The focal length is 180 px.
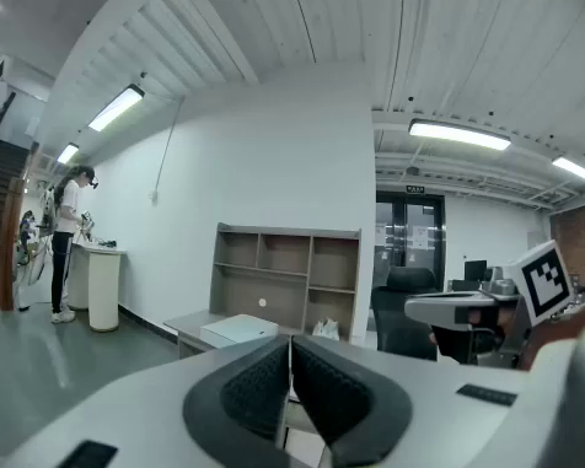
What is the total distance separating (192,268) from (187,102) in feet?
6.330

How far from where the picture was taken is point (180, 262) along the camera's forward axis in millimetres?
1403

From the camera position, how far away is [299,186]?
120.6 cm

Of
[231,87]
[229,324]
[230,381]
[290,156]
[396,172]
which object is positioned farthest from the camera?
[396,172]

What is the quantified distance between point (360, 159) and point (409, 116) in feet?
4.672

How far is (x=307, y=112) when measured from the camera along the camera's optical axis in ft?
4.213

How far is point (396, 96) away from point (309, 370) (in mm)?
2440

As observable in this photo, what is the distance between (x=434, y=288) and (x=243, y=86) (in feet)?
7.646

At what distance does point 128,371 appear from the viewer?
2.657ft

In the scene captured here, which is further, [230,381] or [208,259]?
[208,259]

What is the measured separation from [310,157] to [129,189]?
7.295 ft

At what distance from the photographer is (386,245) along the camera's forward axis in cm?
335.8

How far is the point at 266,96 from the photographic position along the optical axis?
1426 mm

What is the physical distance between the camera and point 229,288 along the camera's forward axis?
122.5cm

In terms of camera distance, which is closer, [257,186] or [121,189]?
[257,186]

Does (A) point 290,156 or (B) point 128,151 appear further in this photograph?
(B) point 128,151

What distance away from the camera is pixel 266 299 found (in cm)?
114.3

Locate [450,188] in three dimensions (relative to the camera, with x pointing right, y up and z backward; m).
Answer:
(3.008, 0.904, -2.935)

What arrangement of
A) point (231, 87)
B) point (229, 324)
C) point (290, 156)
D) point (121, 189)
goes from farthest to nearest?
1. point (121, 189)
2. point (231, 87)
3. point (290, 156)
4. point (229, 324)

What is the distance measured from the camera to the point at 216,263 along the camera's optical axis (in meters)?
1.135

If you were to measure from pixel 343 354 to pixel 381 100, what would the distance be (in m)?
2.495

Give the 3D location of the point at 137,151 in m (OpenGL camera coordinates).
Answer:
(-2.049, 1.140, -1.926)

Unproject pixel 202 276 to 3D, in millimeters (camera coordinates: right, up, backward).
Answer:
(-697, -328, -1314)
